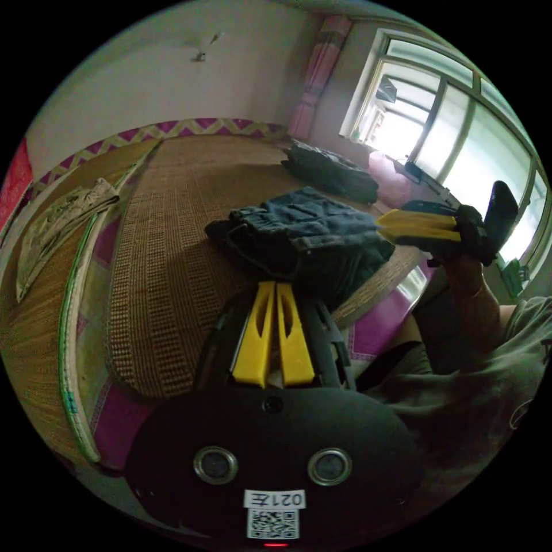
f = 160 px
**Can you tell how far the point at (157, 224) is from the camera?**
10.2 inches.

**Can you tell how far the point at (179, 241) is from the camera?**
9.7 inches.

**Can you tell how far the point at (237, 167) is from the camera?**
21.1 inches.

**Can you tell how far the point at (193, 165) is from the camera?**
19.0 inches.

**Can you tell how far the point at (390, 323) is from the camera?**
10.2 inches.

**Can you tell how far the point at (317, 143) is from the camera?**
52.6 inches.

